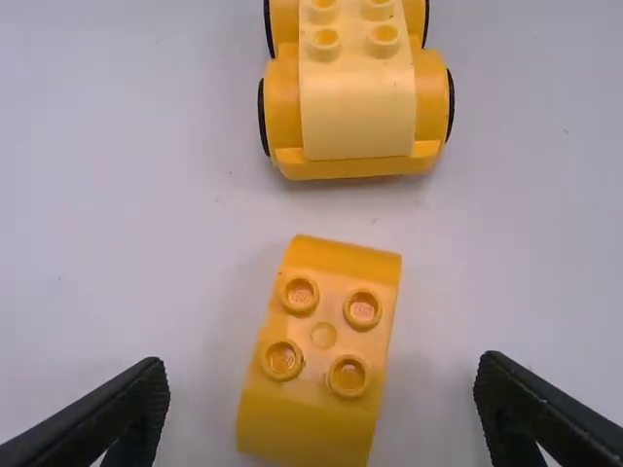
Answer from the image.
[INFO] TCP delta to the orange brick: left 0.000m, up 0.010m, forward 0.003m
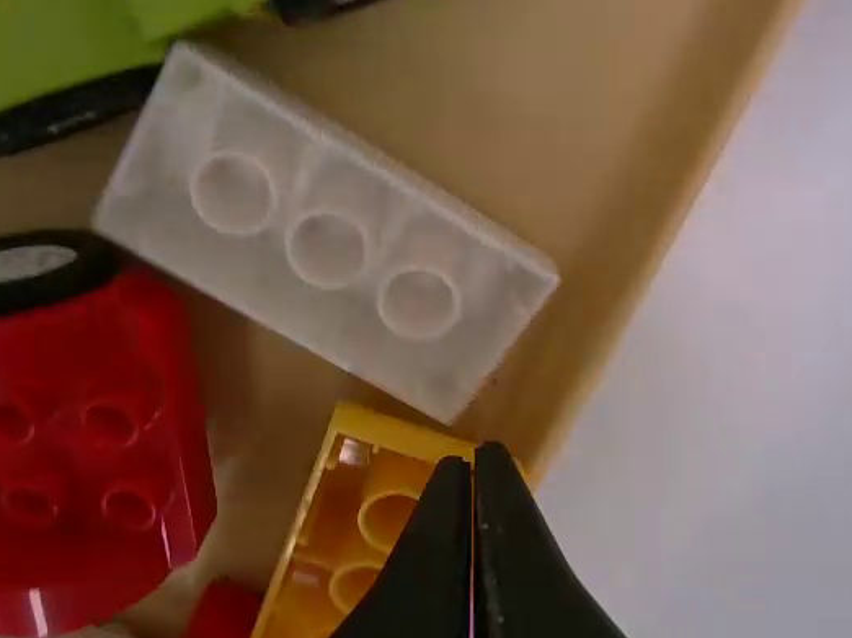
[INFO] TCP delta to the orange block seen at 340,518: left 0.023m, down 0.021m, forward 0.013m
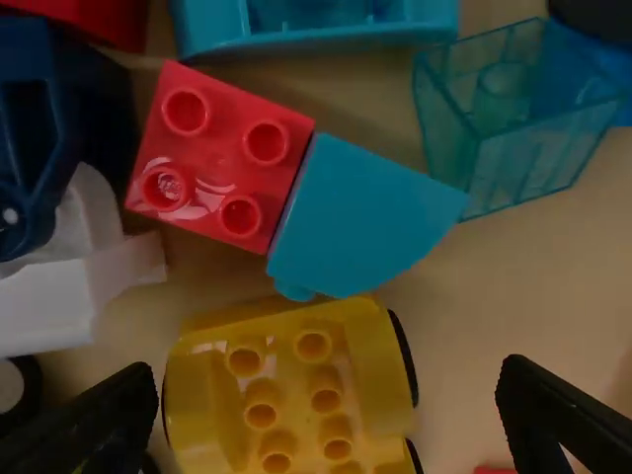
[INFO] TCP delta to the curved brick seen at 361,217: right 0.007m, up 0.042m, forward 0.004m
